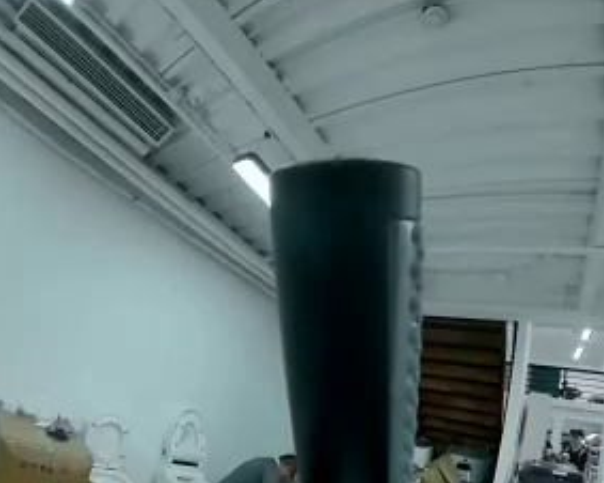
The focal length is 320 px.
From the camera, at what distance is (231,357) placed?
11.306ft

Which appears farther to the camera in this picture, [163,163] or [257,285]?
[257,285]

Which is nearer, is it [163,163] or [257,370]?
[163,163]

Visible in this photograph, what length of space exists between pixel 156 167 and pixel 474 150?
2.654 m

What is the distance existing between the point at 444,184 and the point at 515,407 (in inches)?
89.30

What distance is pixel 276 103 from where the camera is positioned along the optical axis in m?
1.886

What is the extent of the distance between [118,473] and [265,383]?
2.001 meters

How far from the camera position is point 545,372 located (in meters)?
6.188

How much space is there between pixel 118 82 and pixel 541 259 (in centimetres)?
330.4

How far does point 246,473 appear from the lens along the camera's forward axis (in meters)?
2.113

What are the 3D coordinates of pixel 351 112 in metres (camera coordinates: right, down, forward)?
(0.267, -0.765, 1.922)

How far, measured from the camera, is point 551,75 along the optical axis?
123.5cm

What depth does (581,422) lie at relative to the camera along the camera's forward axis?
508.9 cm

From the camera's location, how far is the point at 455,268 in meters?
2.808

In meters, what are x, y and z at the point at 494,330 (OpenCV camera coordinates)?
(2.138, 0.905, 3.102)

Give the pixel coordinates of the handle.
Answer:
[348,360]

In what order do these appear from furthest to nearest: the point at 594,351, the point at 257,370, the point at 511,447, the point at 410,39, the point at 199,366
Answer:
1. the point at 594,351
2. the point at 257,370
3. the point at 199,366
4. the point at 511,447
5. the point at 410,39

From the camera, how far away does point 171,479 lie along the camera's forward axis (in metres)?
2.360
